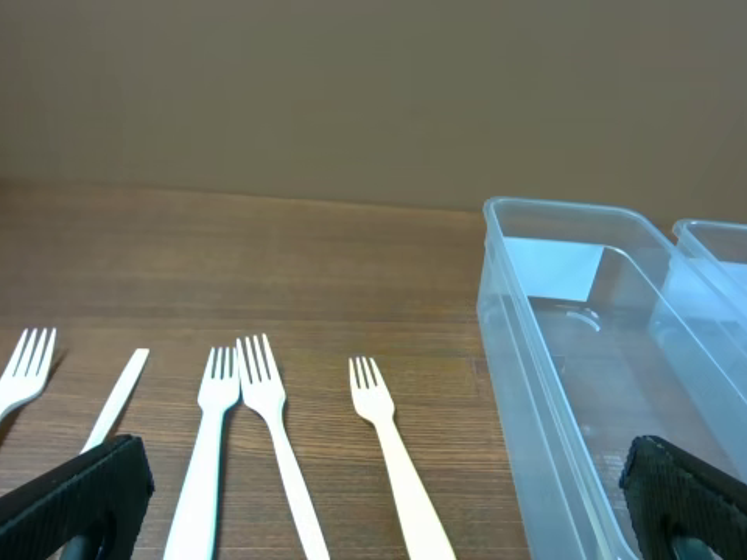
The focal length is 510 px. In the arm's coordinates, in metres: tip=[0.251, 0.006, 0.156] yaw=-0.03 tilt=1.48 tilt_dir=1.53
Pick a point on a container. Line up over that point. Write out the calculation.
Container: pixel (631, 357)
Where the gripper would land: below the image
Error right in the image ≈ 0.209 m
Error up in the image ≈ 0.251 m
Image right, in the arm's axes = (cos(yaw), sin(yaw)) = (cos(-0.03), sin(-0.03)) = (1.000, -0.030)
Image up, in the arm's axes = (-sin(yaw), cos(yaw)) = (0.030, 1.000)
Move = error right × image right + error up × image up = 0.209 × (1.000, -0.030) + 0.251 × (0.030, 1.000) = (0.217, 0.245) m
New position = tip + move = (0.251, 0.006) + (0.217, 0.245) = (0.468, 0.251) m
Distance to move = √(0.217² + 0.245²) = 0.327 m
Already lined up (within 0.02 m)? 0.327 ≥ 0.02, so no
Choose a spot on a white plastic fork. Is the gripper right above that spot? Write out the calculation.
White plastic fork: pixel (19, 388)
Where the gripper would land: below the image
Error right in the image ≈ -0.226 m
Error up in the image ≈ 0.175 m
Image right, in the arm's axes = (cos(yaw), sin(yaw)) = (cos(-0.03), sin(-0.03)) = (1.000, -0.030)
Image up, in the arm's axes = (-sin(yaw), cos(yaw)) = (0.030, 1.000)
Move = error right × image right + error up × image up = -0.226 × (1.000, -0.030) + 0.175 × (0.030, 1.000) = (-0.221, 0.182) m
New position = tip + move = (0.251, 0.006) + (-0.221, 0.182) = (0.030, 0.188) m
Distance to move = √((-0.221)² + 0.182²) = 0.286 m
Lined up (within 0.02 m)? 0.286 ≥ 0.02, so no
